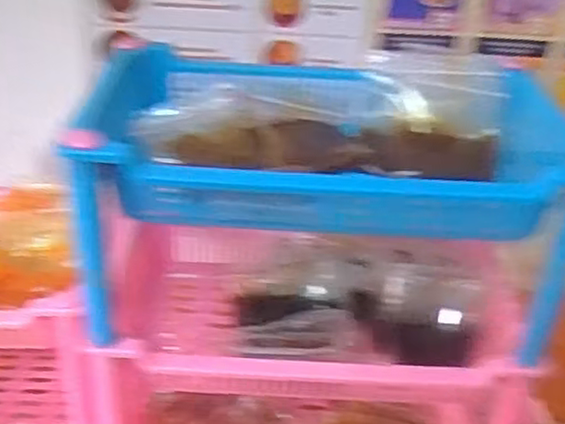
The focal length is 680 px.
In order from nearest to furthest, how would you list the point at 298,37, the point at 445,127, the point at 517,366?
the point at 517,366 < the point at 445,127 < the point at 298,37

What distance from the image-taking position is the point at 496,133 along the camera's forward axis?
47.9cm

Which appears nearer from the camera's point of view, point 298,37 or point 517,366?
point 517,366

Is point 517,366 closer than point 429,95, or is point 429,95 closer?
point 517,366

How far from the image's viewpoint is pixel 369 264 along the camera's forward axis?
1.747ft

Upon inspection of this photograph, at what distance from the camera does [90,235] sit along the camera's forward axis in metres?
0.392

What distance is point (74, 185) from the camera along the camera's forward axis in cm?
37.2

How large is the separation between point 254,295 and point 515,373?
0.195 meters

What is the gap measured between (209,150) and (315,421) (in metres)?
0.268

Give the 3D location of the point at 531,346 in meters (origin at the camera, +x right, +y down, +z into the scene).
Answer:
(0.158, 0.086, 0.431)

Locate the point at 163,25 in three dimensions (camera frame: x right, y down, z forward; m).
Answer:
(-0.120, -0.185, 0.695)

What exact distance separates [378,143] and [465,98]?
0.229 ft

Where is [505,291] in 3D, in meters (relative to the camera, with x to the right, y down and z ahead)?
(0.164, 0.059, 0.503)

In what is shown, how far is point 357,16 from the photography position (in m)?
0.693

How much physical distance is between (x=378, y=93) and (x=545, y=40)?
304 mm

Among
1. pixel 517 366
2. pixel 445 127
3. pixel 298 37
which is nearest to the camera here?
pixel 517 366

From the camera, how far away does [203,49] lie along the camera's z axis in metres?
0.707

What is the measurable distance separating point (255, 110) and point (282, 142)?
0.123 feet

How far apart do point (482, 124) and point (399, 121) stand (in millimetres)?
57

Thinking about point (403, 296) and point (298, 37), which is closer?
point (403, 296)

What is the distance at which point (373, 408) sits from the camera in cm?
57.7

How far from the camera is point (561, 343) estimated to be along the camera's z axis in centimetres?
99.6

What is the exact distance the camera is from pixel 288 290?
0.522 m
